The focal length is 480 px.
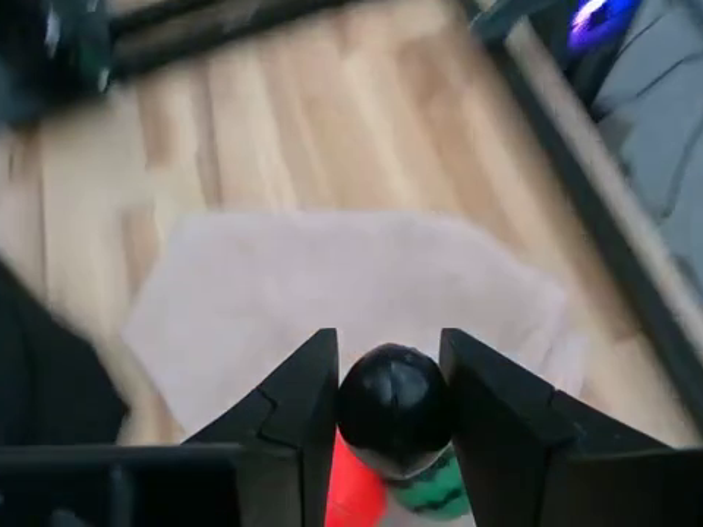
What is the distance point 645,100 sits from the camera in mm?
1281

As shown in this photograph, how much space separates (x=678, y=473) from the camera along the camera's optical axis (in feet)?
0.14

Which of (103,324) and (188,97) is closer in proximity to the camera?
(103,324)

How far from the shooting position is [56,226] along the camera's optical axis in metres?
0.40

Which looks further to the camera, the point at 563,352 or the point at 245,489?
the point at 563,352

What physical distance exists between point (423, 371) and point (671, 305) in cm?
26.6

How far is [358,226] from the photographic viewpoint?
0.34m

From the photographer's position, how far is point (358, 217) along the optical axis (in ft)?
1.14

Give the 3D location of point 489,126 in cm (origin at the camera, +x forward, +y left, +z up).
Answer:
(37.3, -10.8, 10.7)

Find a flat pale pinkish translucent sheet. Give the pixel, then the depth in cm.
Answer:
(343, 286), 32.8 cm

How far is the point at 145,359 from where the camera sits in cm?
33.2

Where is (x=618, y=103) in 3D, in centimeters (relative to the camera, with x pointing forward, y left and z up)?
(128.7, -72.4, 43.4)

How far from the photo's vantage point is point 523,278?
0.962 ft

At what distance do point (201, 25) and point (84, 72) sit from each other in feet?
0.37

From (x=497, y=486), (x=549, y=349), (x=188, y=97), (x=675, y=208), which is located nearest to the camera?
(x=497, y=486)

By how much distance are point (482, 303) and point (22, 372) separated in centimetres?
29.9

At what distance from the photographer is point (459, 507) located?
0.21m

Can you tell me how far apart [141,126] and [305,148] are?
0.16 meters
